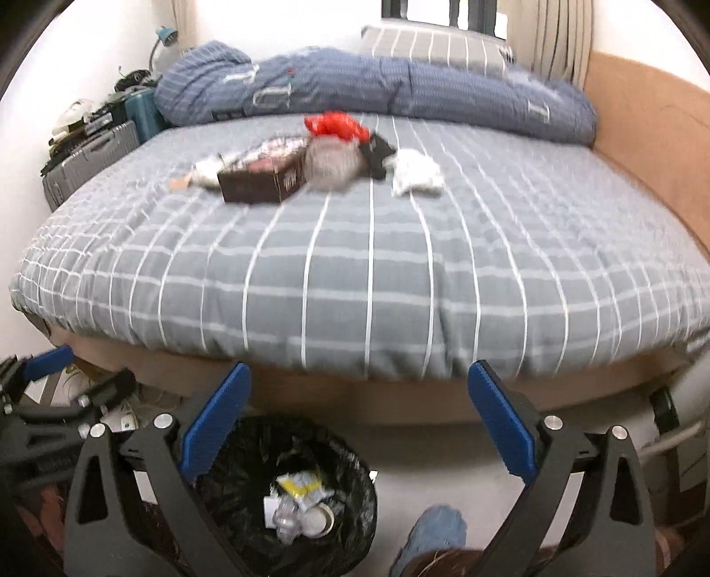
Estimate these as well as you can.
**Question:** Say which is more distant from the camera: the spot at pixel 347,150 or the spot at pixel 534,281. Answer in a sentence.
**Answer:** In this photo, of the spot at pixel 347,150 and the spot at pixel 534,281, the more distant one is the spot at pixel 347,150.

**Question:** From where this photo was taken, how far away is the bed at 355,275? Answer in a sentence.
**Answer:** By my estimate, the bed at 355,275 is 20.9 cm from the camera.

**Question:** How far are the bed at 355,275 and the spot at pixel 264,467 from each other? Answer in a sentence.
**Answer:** distance from the bed at 355,275 to the spot at pixel 264,467 is roughly 45.6 cm

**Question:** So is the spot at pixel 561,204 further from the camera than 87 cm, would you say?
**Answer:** No

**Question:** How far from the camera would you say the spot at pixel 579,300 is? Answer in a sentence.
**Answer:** The spot at pixel 579,300 has a depth from the camera of 20.9 cm.

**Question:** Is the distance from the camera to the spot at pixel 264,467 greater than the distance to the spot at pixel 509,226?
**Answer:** Yes

